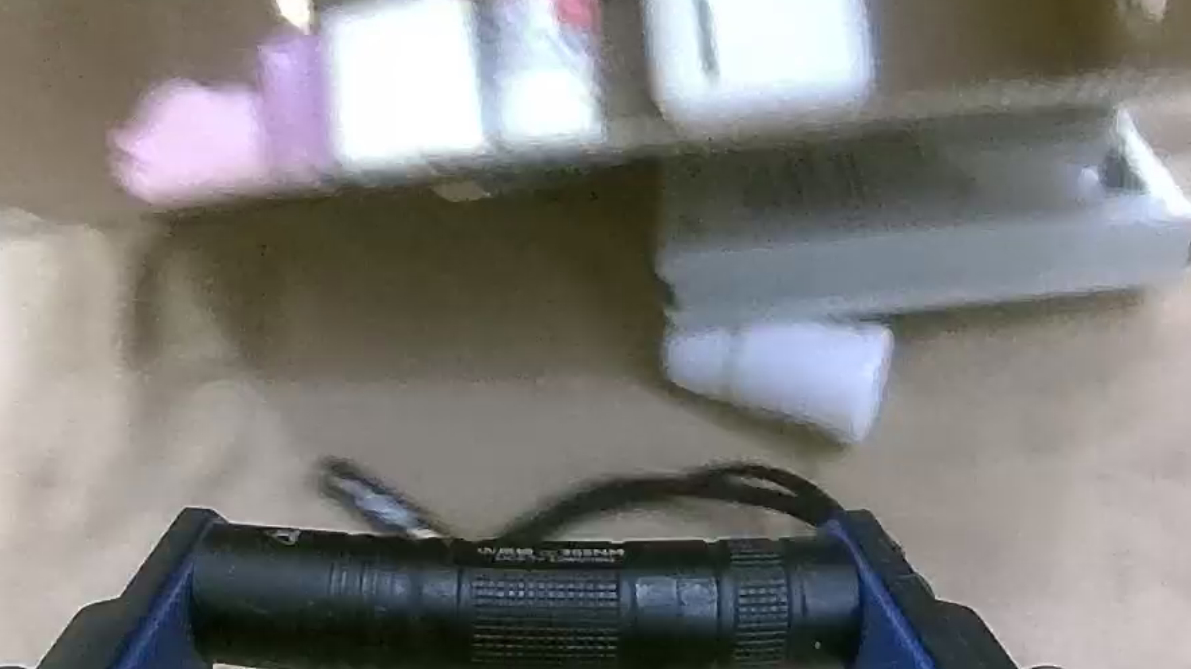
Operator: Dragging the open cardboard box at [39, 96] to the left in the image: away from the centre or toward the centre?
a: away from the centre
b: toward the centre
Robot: a
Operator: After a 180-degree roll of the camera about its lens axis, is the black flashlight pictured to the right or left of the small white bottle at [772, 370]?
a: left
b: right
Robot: b
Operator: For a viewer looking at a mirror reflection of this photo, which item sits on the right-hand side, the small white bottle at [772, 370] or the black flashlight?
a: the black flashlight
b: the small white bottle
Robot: a
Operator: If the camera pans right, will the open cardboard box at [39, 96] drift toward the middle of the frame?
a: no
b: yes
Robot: a
